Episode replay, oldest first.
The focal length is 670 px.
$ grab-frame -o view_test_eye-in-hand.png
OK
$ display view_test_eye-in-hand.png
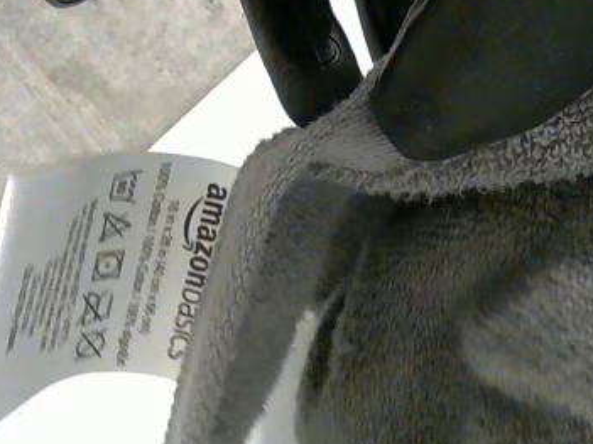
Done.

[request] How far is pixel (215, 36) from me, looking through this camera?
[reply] 29.8 in.
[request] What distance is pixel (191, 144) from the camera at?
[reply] 25.5 in.
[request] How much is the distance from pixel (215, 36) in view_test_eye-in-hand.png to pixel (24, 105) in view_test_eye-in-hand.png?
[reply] 8.9 in.
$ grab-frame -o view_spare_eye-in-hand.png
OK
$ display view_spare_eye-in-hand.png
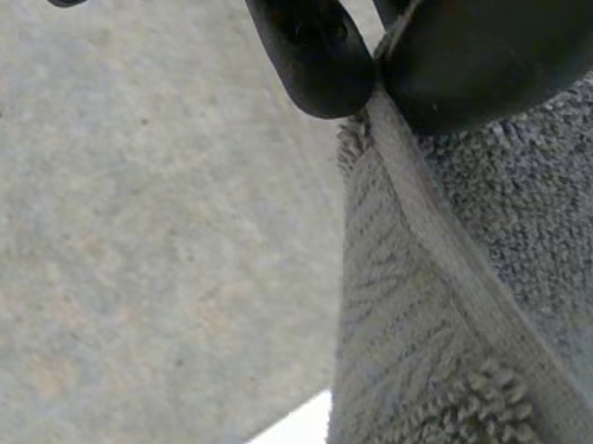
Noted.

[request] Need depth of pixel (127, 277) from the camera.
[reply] 24.7 in.
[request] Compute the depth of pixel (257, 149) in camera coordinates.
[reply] 26.3 in.
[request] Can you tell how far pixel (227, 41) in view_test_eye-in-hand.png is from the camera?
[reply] 30.2 in.
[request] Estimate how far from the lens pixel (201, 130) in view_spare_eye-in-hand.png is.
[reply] 25.6 in.
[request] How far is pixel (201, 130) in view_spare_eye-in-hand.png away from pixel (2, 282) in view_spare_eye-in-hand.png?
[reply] 8.7 in.
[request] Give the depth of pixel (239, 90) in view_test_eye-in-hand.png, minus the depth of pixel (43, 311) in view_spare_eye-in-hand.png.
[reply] 3.8 in.
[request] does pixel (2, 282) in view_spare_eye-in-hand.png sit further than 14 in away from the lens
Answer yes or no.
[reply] Yes.
